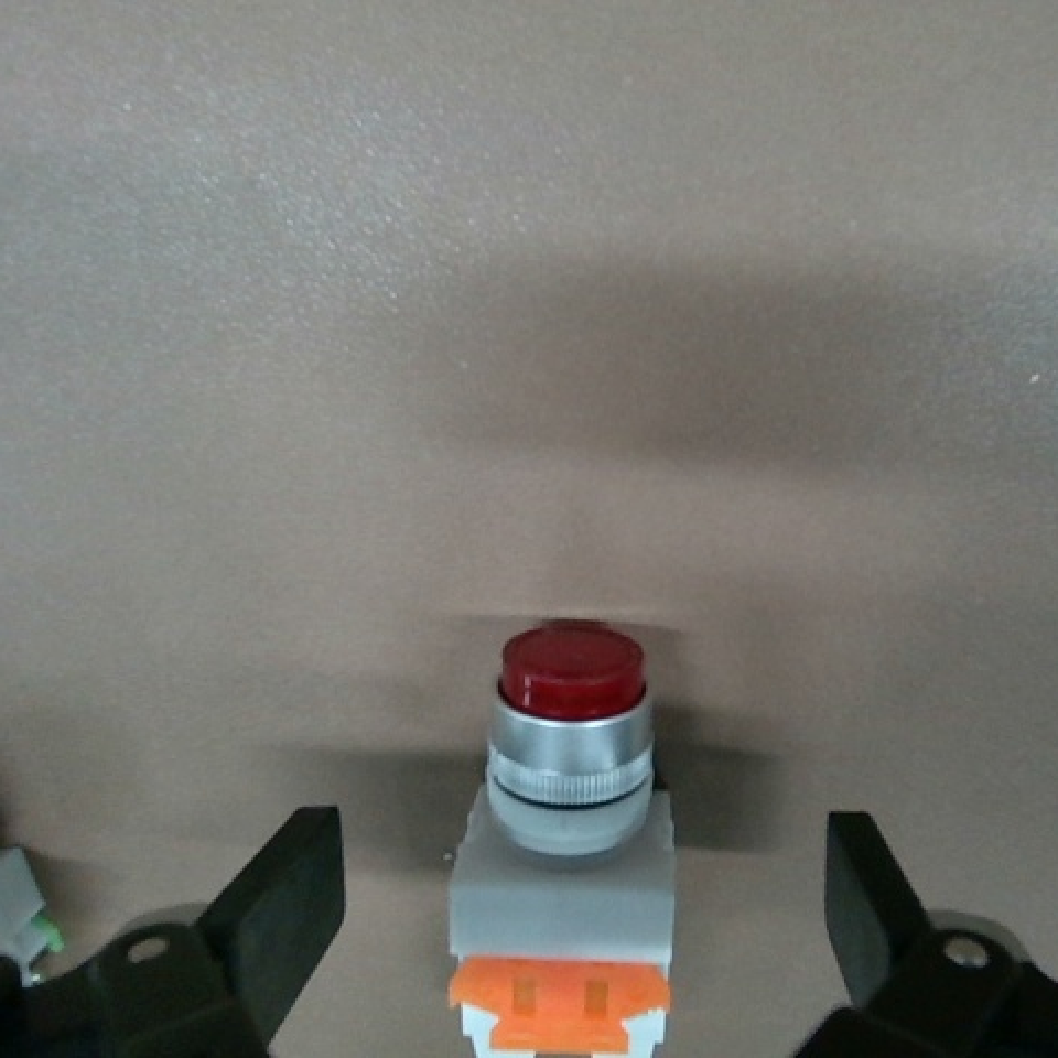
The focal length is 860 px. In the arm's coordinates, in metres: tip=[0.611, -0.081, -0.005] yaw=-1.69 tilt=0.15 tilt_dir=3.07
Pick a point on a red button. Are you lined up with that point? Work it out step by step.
Red button: at (567, 827)
Going straight down, the gripper lands at: (583, 861)
Offset right in the image ≈ 0.000 m
Offset up in the image ≈ 0.022 m
Image right, in the arm's axes = (cos(yaw), sin(yaw)) = (cos(-1.69), sin(-1.69)) = (-0.119, -0.993)
Image up, in the arm's axes = (-sin(yaw), cos(yaw)) = (0.993, -0.119)
Move = offset right × image right + offset up × image up = 0.000 × (-0.119, -0.993) + 0.022 × (0.993, -0.119) = (0.022, -0.003) m
New position = tip + move = (0.611, -0.081) + (0.022, -0.003) = (0.633, -0.084) m
Distance to move = √(0.022² + (-0.003)²) = 0.022 m
Lined up (within 0.02 m)? 0.022 ≥ 0.02, so no
